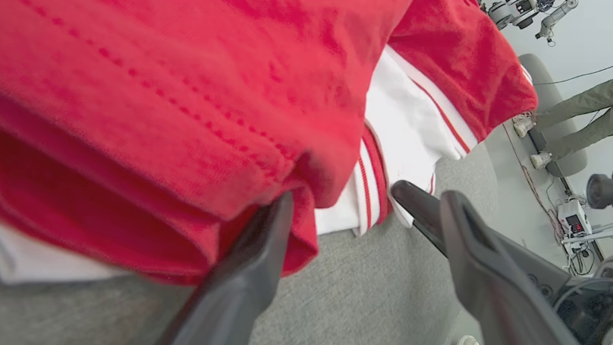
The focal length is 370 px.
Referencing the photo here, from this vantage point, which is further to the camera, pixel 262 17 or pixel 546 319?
pixel 262 17

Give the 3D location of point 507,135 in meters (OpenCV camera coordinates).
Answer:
(1.272, -0.235, 2.207)

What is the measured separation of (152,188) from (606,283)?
0.16 metres

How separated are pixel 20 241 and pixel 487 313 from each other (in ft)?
0.29

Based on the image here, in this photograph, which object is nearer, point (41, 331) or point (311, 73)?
point (41, 331)

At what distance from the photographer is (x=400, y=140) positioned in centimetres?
18.5

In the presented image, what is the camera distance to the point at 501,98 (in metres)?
0.23

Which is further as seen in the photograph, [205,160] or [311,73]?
[311,73]

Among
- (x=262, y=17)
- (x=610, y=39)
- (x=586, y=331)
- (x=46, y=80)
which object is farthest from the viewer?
(x=610, y=39)

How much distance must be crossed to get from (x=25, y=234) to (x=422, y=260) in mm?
184

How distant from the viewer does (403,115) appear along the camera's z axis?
0.19m

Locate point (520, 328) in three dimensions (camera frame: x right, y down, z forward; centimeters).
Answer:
(3.8, 2.8, 6.1)

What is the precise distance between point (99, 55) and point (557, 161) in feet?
9.59

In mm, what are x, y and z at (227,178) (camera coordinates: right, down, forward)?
(-14, 1, 69)

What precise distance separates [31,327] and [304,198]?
6.5 cm

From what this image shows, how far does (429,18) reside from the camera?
0.20 m

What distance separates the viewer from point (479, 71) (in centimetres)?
22.0

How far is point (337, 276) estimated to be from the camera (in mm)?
141

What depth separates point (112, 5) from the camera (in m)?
0.07

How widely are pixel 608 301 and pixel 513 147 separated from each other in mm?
2384

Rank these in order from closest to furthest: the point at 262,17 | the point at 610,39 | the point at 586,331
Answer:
the point at 262,17, the point at 586,331, the point at 610,39

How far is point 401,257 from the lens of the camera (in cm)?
18.7

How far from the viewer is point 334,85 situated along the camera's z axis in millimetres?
107
